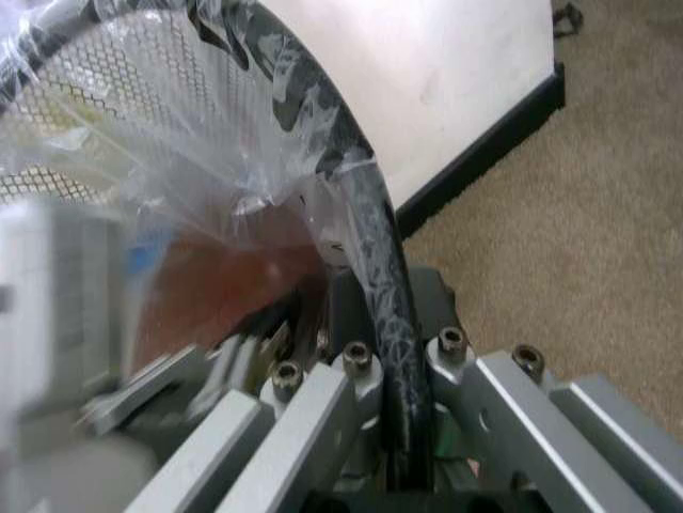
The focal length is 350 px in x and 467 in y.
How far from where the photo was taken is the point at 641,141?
0.45 metres

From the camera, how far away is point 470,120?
1.591ft

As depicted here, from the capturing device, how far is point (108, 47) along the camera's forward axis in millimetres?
125

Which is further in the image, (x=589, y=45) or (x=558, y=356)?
(x=589, y=45)

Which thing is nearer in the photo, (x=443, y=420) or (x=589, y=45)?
(x=443, y=420)

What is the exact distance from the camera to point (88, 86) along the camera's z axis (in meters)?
0.13

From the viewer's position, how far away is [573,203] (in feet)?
1.50

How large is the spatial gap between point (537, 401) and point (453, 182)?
0.49 meters

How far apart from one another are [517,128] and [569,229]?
13.8cm

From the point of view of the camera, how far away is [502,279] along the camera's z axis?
0.46m

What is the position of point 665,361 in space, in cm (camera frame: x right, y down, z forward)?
(32.8, 7.7, 34.6)

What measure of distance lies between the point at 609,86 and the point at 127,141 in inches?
24.32

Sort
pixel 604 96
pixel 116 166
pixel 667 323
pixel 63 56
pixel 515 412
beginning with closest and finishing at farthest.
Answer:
1. pixel 515 412
2. pixel 63 56
3. pixel 116 166
4. pixel 667 323
5. pixel 604 96

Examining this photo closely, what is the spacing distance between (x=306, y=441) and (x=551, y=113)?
1.940 ft

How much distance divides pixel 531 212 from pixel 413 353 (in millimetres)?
470

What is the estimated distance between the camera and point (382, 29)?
1.252ft

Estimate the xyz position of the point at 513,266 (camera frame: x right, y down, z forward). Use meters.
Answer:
(0.234, 0.007, 0.461)

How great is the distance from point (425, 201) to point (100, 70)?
0.46m

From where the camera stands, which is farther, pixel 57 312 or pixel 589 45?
pixel 589 45

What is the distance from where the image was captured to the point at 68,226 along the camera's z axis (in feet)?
0.30

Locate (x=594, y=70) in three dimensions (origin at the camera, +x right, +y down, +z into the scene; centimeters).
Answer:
(38.9, -21.6, 52.2)

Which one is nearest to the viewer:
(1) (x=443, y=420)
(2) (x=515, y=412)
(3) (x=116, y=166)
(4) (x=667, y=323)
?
(2) (x=515, y=412)

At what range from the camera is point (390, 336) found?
89mm
